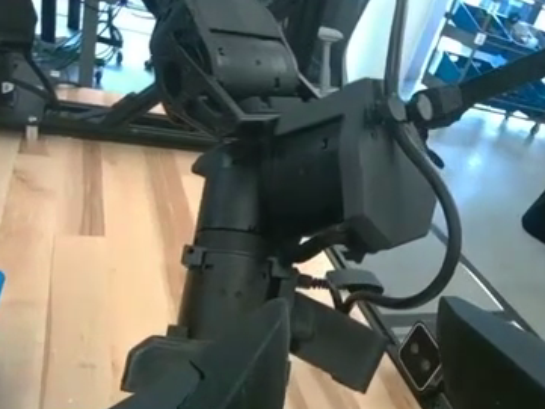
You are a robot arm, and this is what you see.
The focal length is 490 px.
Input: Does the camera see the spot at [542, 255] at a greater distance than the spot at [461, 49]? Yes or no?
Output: no
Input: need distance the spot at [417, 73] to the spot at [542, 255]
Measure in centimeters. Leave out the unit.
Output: 236.9
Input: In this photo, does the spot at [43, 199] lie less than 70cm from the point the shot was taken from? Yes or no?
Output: yes
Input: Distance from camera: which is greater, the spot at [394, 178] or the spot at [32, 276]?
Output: spot at [32, 276]
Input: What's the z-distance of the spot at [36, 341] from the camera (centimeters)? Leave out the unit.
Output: 36.1
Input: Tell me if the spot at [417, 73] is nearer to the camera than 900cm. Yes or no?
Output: yes
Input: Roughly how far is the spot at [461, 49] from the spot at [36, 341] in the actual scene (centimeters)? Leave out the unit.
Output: 471.4
